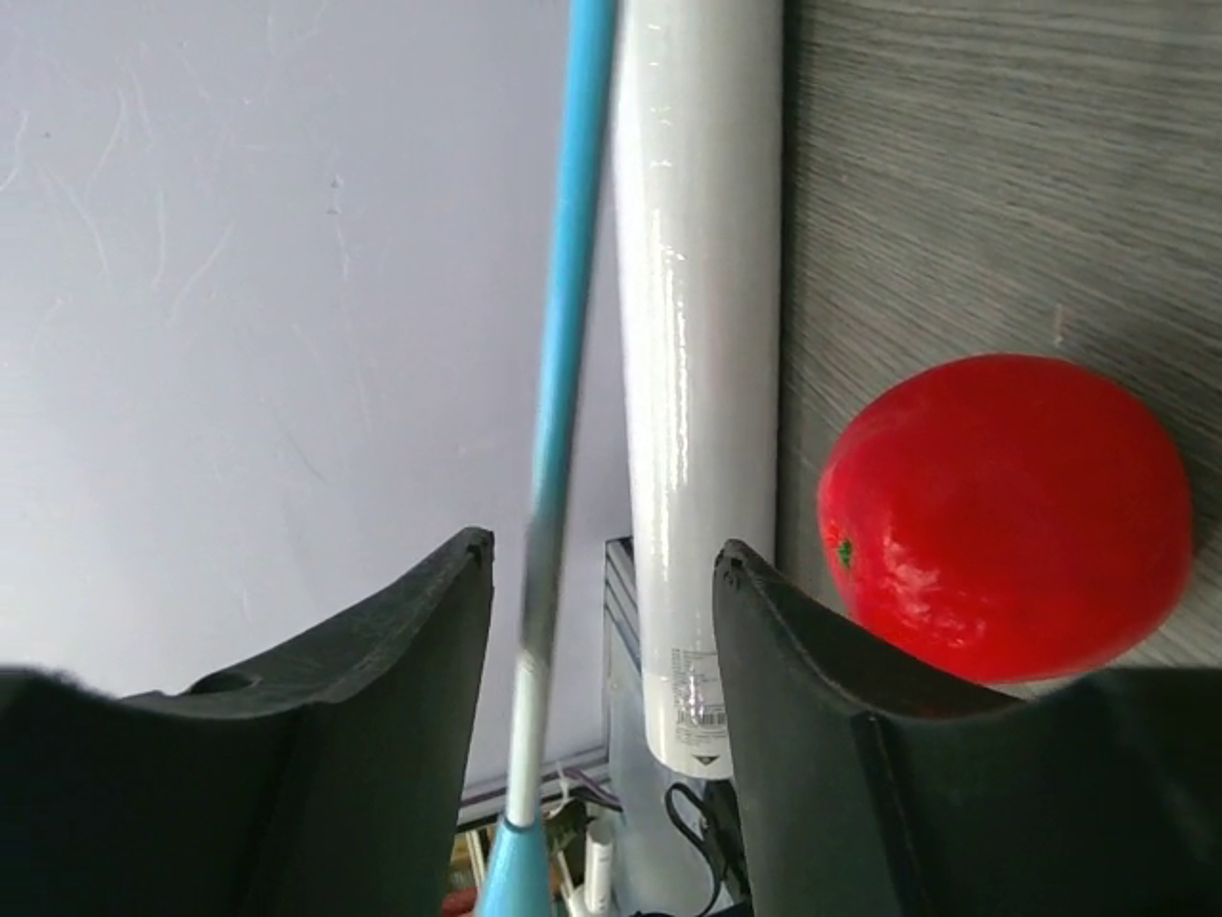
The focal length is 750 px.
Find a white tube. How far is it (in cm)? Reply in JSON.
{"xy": [697, 104], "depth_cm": 25.5}
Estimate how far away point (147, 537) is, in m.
0.48
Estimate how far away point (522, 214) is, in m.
0.45
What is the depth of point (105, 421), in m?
0.43
